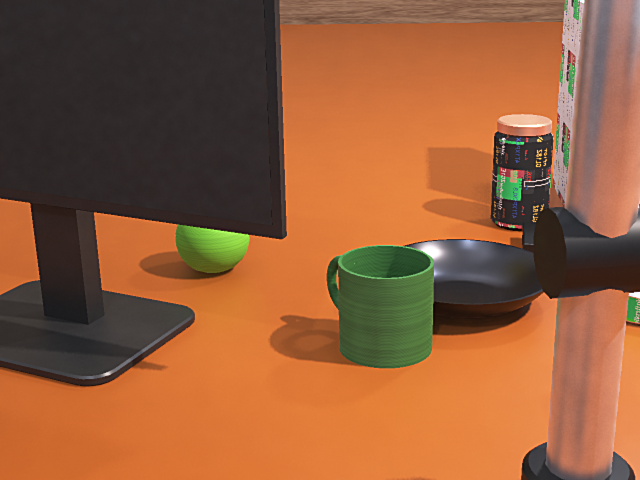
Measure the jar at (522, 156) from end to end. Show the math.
Real size ≈ 14.5 cm
Opposite edges: (519, 230), (525, 114)
Size in pixels = sqrt((525 - 519)^2 + (230 - 114)^2) = 116 px
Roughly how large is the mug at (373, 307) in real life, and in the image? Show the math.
Real size ≈ 8.7 cm
Opposite edges: (336, 307), (432, 307)
Size in pixels = 432 - 336 = 96 px
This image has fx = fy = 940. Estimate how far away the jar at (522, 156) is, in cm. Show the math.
Depth = focal length * real size / size in pixels = 940 * 14.5 / 116 = 117.5 cm
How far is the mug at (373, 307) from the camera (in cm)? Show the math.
Depth = focal length * real size / size in pixels = 940 * 8.7 / 96 = 85.2 cm
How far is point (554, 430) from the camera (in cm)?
61.4
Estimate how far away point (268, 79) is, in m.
0.738
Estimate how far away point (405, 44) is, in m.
2.762
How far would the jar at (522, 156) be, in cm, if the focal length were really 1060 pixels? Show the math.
Depth = focal length * real size / size in pixels = 1060 * 14.5 / 116 = 132.5 cm
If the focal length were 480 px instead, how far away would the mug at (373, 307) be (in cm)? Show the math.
Depth = focal length * real size / size in pixels = 480 * 8.7 / 96 = 43.5 cm
